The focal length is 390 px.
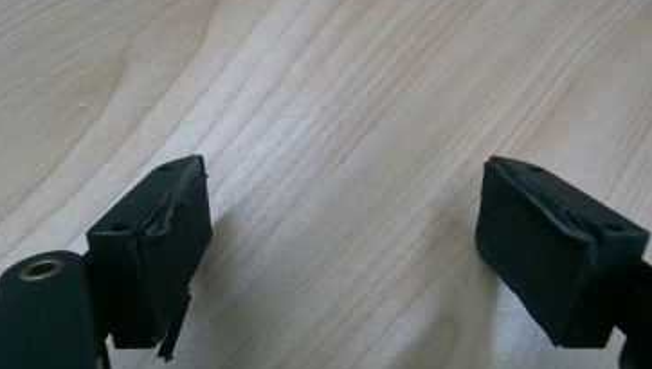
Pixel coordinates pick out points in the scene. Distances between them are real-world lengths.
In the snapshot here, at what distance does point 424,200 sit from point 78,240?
3.69 inches

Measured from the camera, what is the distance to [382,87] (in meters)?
0.126

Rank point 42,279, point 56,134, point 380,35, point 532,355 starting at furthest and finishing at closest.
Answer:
point 380,35
point 56,134
point 532,355
point 42,279

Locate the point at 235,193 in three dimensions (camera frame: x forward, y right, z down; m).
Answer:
(0.108, -0.025, 0.003)

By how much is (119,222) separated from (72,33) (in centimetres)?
10.5

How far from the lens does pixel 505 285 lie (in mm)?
99

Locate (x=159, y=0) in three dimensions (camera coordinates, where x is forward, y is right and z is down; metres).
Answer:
(0.141, -0.061, -0.067)

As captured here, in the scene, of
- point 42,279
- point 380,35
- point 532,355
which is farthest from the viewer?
point 380,35

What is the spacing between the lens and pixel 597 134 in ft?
0.392

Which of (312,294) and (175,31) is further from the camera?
(175,31)

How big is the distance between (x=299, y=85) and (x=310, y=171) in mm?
31

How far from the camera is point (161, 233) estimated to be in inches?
2.63

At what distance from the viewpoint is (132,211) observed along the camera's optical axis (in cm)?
6.7

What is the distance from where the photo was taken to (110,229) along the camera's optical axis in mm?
62

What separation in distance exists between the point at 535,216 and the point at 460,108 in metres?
0.057

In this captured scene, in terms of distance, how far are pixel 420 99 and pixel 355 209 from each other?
0.141ft

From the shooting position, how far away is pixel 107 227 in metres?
0.062

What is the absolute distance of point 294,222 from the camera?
105 millimetres

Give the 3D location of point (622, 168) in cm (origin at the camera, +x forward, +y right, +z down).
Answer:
(11.5, 8.6, -0.5)

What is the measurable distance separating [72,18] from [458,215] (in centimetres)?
14.5

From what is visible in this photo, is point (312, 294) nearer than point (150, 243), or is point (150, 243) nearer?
point (150, 243)

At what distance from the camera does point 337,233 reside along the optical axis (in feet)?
0.341
